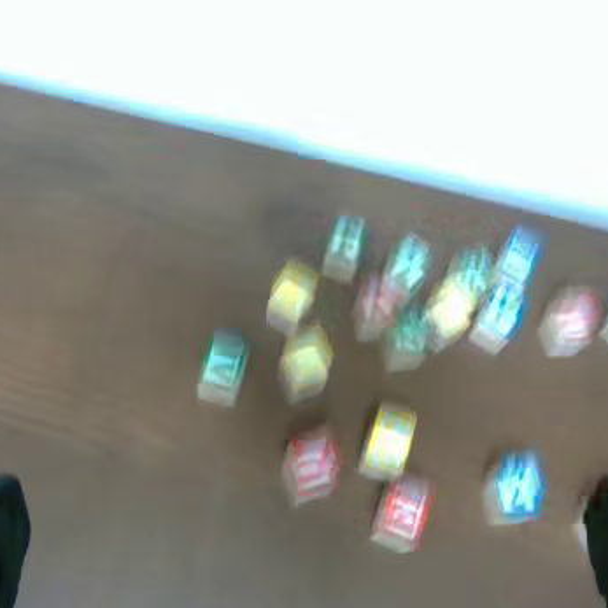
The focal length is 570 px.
Question: Gripper needs to go left or right to reach the block at x=225, y=360?
Answer: With the gripper as reference, the block at x=225, y=360 sits to the left.

Question: how far do the fingers have to go forward to get to the block at x=225, y=360
Answer: The along-axis distance from the fingertips to the block at x=225, y=360 works out to 30.8cm.

